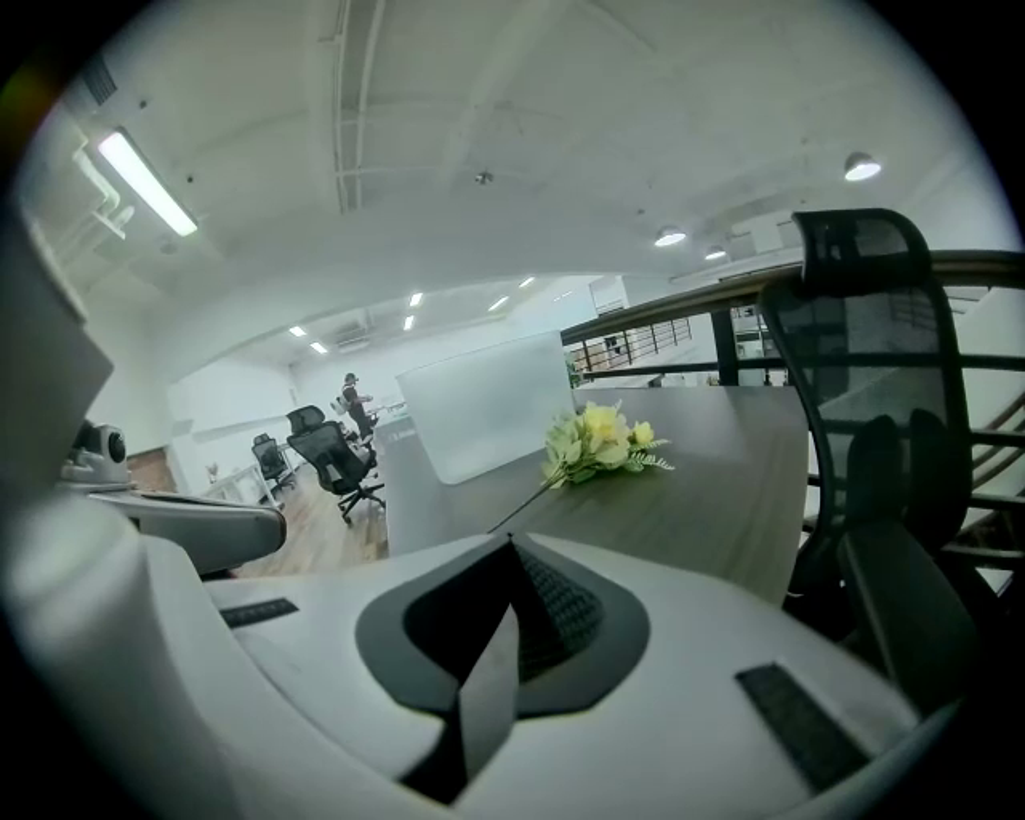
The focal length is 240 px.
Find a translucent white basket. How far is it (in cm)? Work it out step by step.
Location: (479, 401)
Edges: (418, 432), (567, 382)
Apparent size = √((567 - 418)² + (432 - 382)²) = 157 px
Real size ≈ 31.3 cm
Depth = focal length × real size / apparent size = 240 × 31.3 / 157 = 47.8 cm
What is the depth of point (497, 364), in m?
0.444
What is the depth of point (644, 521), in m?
0.233
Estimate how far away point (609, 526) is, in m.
0.245
